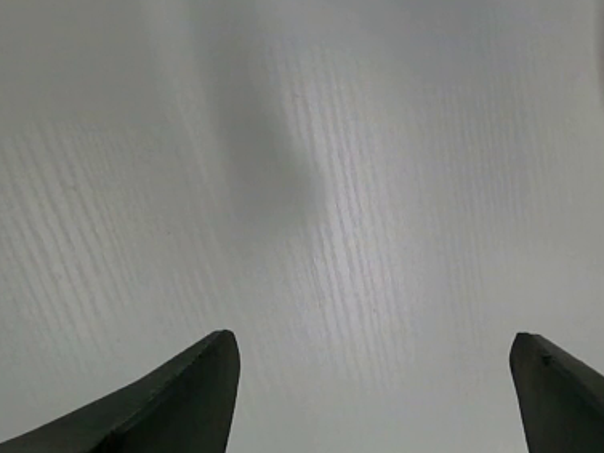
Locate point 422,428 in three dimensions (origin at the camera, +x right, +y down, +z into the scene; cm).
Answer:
(5.9, 9.9, 29.6)

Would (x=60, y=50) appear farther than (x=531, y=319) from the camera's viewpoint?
No

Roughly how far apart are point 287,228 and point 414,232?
0.184 ft

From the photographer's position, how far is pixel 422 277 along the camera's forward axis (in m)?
0.28

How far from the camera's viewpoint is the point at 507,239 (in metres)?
0.28

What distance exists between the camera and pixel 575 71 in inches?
10.58

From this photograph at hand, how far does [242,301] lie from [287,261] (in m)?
0.03

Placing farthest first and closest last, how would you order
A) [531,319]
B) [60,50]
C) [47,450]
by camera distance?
[531,319], [60,50], [47,450]

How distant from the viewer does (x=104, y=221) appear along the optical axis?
25.4 centimetres

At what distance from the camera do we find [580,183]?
28.1cm

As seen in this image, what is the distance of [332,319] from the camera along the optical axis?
0.28 m

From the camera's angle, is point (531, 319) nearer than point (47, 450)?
No

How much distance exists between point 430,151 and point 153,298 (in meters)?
0.13

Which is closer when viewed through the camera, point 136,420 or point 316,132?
point 136,420

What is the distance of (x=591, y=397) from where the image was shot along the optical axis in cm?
9.4

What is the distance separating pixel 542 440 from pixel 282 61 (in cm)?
17.9

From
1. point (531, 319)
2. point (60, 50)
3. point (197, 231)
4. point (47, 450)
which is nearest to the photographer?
point (47, 450)

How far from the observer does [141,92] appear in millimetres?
246

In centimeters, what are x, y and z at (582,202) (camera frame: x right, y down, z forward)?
(13.3, -1.2, 28.3)

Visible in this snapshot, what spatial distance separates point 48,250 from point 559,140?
0.722ft

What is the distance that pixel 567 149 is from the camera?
276 millimetres

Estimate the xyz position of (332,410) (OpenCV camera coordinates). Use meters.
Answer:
(0.014, 0.086, 0.287)
